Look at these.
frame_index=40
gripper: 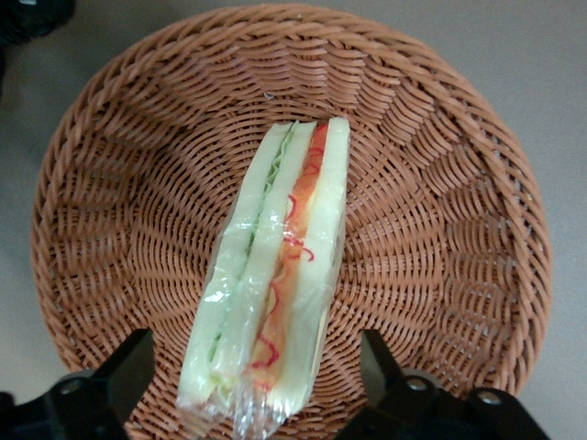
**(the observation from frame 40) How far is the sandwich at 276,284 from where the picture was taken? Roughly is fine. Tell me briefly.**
I'd estimate 14 cm.

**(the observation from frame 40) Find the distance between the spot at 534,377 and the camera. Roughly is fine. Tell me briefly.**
24 cm or so.

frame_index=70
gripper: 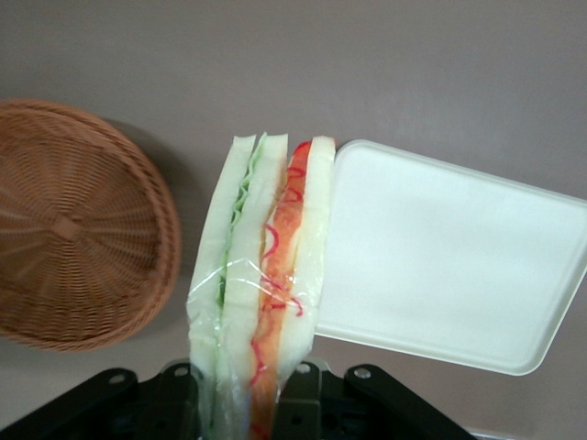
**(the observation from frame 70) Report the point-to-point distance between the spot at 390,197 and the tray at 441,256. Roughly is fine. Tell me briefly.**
About 11 cm, straight-line.

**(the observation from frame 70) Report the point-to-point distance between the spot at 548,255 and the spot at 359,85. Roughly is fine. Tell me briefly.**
About 35 cm, straight-line.

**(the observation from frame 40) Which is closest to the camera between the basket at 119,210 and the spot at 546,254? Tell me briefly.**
It's the spot at 546,254.

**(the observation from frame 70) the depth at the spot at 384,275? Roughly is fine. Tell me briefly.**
48 cm.

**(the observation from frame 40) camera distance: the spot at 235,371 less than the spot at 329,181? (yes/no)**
yes

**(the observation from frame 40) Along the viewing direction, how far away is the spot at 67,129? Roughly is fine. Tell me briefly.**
Its depth is about 20 cm.

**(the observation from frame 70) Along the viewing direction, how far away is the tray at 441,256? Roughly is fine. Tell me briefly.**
About 48 cm from the camera.

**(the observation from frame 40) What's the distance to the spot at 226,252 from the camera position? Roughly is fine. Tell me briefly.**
It's roughly 15 cm from the lens.

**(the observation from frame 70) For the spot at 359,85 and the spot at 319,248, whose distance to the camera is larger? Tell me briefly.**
the spot at 359,85

